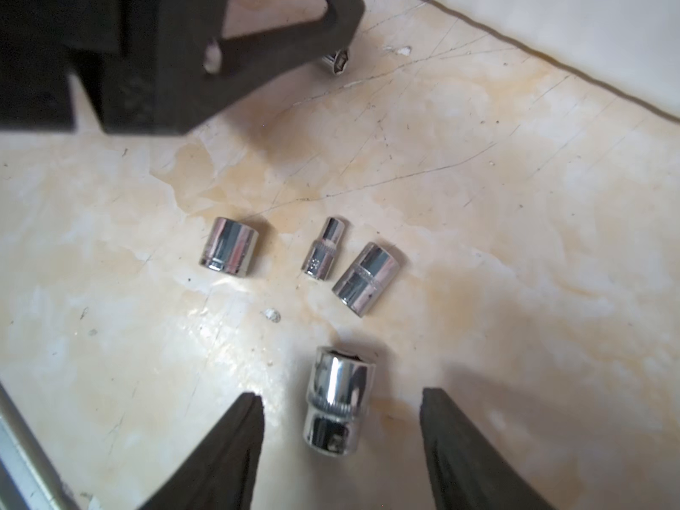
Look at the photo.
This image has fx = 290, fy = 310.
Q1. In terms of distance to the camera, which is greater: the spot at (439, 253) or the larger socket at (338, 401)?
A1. the spot at (439, 253)

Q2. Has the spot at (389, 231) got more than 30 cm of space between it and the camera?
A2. no

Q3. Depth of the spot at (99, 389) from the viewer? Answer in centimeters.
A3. about 12.7 cm

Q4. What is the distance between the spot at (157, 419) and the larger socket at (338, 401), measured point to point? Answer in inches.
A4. about 3.3 in

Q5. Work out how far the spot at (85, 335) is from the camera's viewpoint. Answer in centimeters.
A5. about 13.3 cm

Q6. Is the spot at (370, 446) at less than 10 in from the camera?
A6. yes

